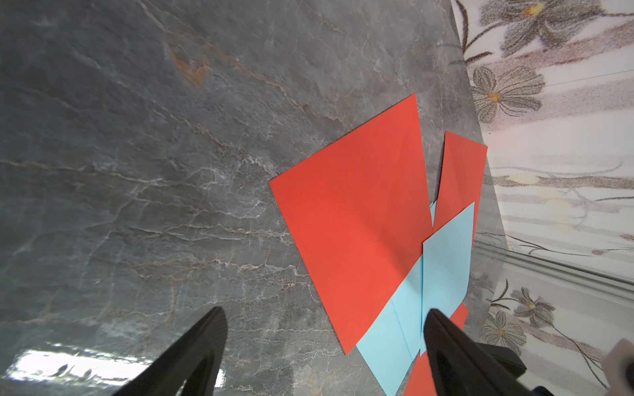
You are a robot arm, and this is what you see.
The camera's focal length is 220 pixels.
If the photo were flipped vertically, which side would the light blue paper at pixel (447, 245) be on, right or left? right
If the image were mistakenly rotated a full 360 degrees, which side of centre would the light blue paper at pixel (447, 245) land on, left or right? right
